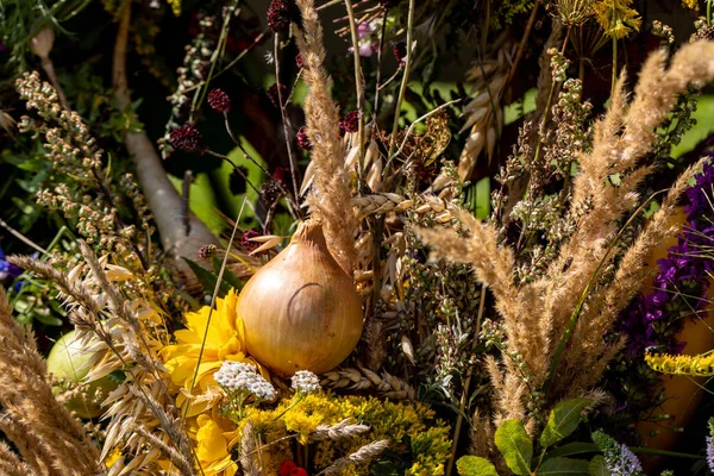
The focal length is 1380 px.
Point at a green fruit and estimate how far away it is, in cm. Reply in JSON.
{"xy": [75, 375], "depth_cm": 100.9}
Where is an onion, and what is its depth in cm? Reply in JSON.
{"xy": [301, 308], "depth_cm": 85.0}
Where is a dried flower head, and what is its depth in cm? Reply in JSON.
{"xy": [244, 380], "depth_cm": 78.2}
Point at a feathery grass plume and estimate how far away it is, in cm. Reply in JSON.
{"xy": [620, 292], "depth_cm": 81.6}
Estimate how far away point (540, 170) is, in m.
0.88
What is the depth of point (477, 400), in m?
0.88
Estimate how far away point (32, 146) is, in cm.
123.8
